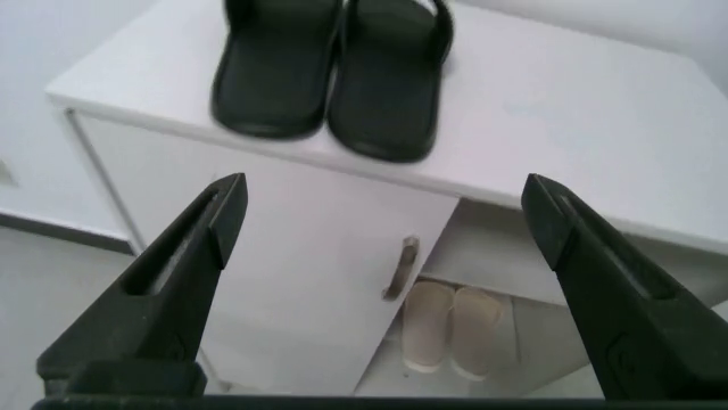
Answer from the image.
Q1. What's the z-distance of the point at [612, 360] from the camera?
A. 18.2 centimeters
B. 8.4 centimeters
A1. B.

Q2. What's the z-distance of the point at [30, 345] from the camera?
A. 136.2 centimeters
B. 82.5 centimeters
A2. B.

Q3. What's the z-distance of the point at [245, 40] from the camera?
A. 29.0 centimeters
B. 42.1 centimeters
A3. A.

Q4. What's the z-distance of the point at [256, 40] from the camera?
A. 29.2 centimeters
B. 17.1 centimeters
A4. A.

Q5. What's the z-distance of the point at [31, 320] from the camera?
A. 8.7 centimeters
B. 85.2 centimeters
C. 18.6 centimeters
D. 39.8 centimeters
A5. B.

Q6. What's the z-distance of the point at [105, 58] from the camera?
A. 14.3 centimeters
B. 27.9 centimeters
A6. B.

